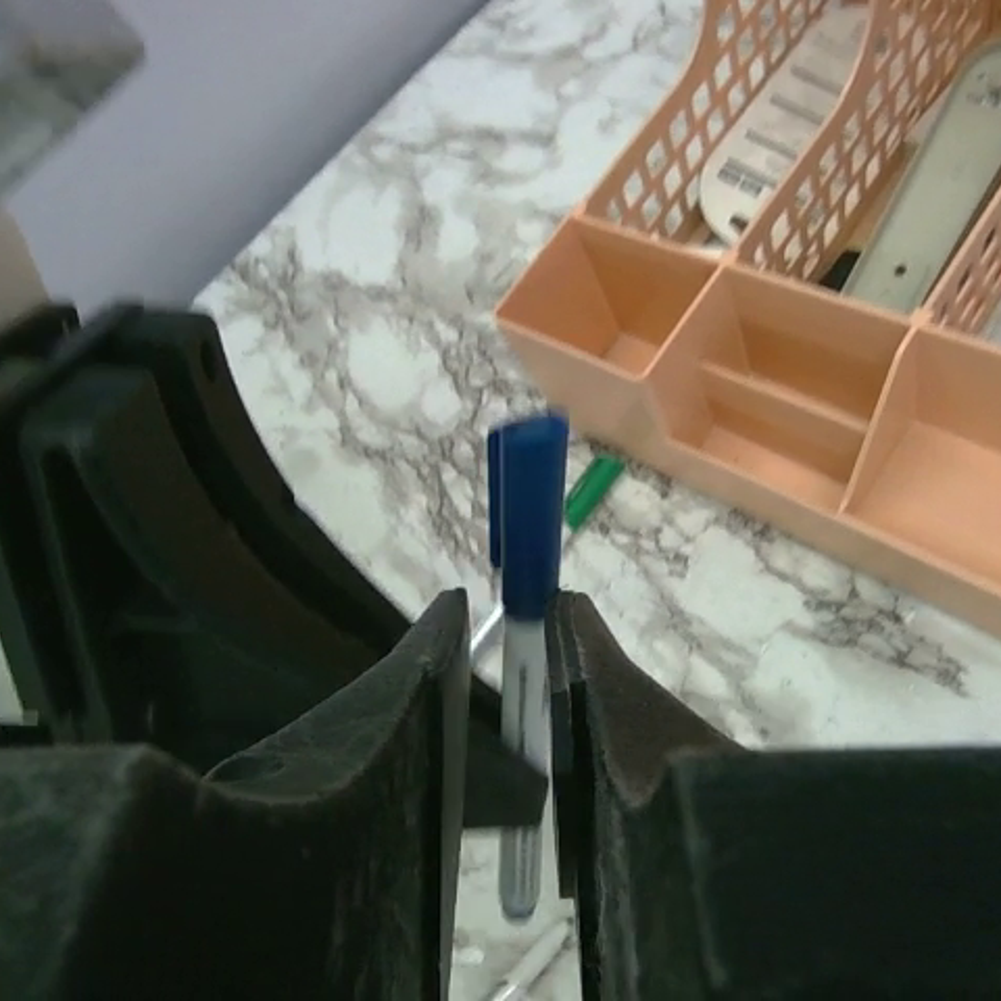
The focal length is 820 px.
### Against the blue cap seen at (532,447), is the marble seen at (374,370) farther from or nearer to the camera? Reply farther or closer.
farther

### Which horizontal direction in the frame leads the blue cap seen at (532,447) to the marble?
left

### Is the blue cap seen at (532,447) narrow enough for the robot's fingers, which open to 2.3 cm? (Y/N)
Y

